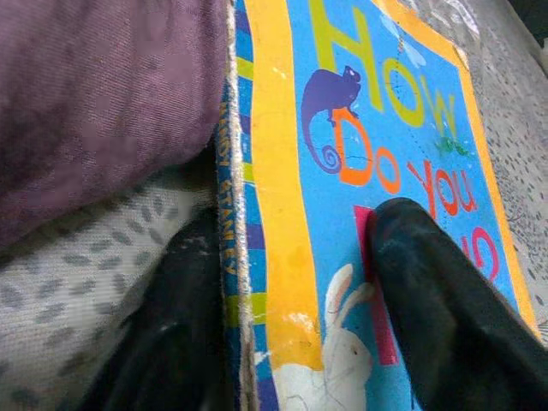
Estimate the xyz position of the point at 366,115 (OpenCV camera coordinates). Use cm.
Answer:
(3.3, -3.3, 12.6)

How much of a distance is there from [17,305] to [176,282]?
3.0cm

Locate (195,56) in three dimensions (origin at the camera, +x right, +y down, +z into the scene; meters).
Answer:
(-0.016, -0.030, 0.069)

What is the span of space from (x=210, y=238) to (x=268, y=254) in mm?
14

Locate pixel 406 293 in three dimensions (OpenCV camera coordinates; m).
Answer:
(0.028, 0.019, 0.075)

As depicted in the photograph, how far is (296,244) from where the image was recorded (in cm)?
8.6

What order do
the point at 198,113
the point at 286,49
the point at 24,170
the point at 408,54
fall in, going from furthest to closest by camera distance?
1. the point at 408,54
2. the point at 286,49
3. the point at 198,113
4. the point at 24,170

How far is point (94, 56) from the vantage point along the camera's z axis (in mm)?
52

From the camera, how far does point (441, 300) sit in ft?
0.209

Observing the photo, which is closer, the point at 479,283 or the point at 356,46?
the point at 479,283

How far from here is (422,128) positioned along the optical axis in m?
0.152

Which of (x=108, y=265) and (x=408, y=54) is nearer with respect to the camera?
(x=108, y=265)

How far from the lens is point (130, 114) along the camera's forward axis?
5.8 cm

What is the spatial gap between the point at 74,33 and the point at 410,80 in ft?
0.472

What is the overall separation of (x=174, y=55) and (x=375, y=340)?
0.084 metres

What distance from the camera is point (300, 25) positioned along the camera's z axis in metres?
0.114

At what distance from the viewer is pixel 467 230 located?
0.150m

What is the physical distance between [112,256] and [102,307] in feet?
0.037

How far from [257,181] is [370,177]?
0.161 feet

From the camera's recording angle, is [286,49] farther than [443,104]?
No

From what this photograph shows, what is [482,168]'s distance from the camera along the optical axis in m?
0.186

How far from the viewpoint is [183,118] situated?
67mm

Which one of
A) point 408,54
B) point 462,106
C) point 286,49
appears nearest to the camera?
point 286,49
